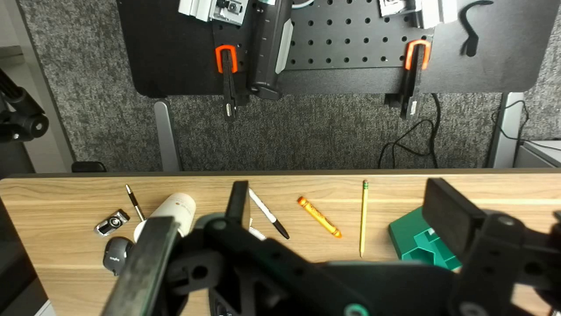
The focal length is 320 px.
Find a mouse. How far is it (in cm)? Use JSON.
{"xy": [117, 254], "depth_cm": 65.8}
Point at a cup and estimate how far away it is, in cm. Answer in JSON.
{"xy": [180, 208], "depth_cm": 58.0}
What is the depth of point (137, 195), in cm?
63.6
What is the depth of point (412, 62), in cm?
46.2
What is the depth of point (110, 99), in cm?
134.4
